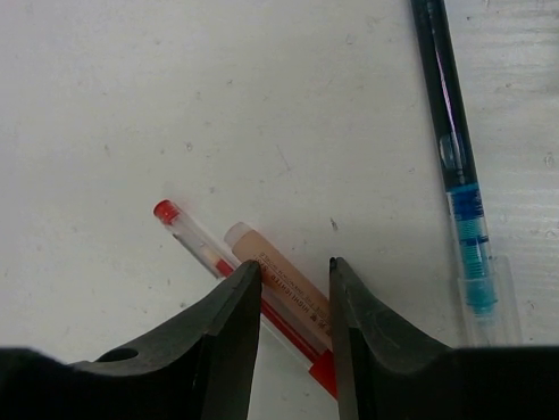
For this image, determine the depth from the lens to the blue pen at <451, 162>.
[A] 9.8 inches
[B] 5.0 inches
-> B
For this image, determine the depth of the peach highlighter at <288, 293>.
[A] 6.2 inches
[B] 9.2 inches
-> A
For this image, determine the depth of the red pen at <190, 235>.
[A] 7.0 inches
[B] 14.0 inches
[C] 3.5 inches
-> A
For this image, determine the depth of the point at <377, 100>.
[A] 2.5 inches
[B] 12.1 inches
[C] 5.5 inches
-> C
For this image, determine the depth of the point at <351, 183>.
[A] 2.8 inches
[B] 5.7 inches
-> B
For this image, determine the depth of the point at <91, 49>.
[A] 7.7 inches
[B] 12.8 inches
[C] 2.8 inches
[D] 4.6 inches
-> A
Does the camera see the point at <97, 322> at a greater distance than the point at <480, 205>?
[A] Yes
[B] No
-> A
